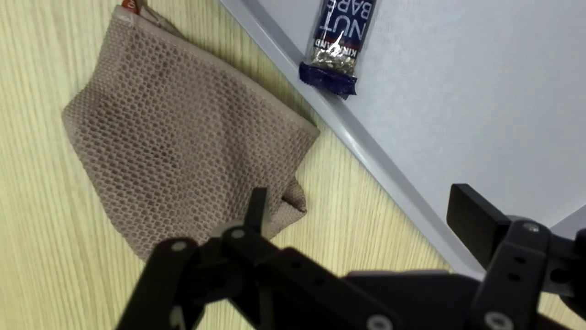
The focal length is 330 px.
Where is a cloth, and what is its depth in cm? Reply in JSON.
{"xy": [186, 138], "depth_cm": 23.9}
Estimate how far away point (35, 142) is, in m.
0.270
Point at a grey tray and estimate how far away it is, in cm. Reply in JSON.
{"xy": [464, 113], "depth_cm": 27.1}
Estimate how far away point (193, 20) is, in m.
0.245
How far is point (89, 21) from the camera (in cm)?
24.3
